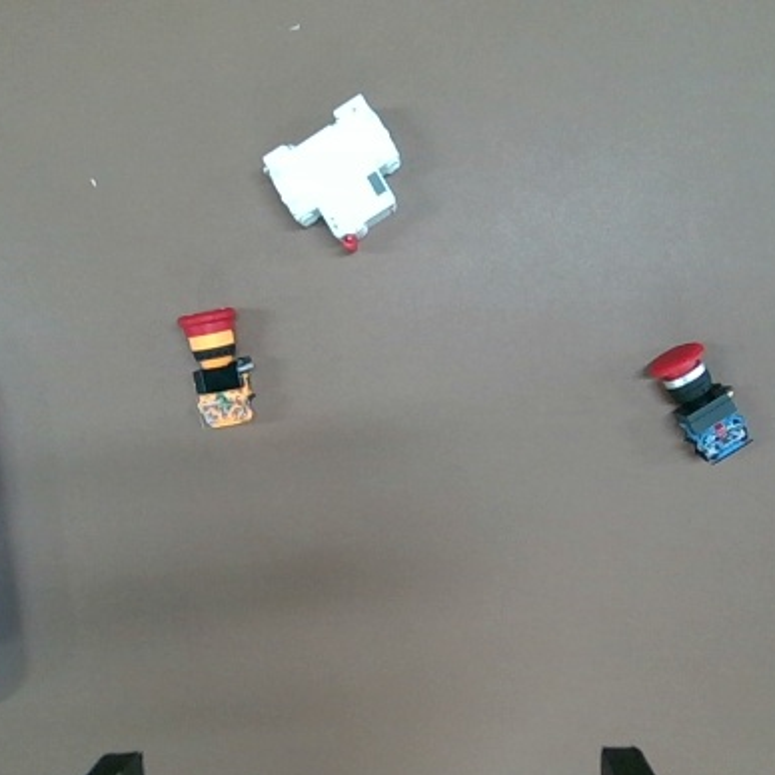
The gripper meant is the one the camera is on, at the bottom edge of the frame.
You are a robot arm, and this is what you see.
From the fingertips, the distance to the red-capped button located at (684, 358) comes to 414 mm.
